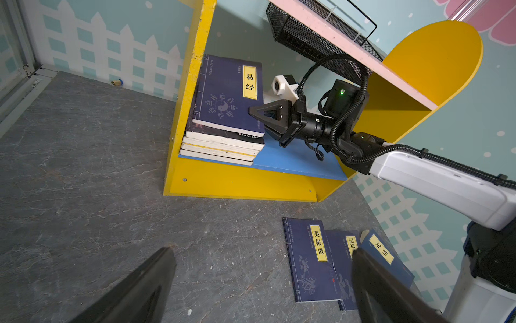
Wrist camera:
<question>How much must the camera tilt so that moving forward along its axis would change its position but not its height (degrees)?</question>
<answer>Approximately 40°</answer>
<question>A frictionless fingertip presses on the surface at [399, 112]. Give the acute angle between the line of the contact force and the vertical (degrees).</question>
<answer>Approximately 87°</answer>
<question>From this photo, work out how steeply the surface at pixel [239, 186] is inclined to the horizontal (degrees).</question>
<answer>Approximately 4°</answer>
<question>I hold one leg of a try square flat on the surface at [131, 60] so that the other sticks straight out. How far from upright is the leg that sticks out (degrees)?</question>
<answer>Approximately 88°</answer>
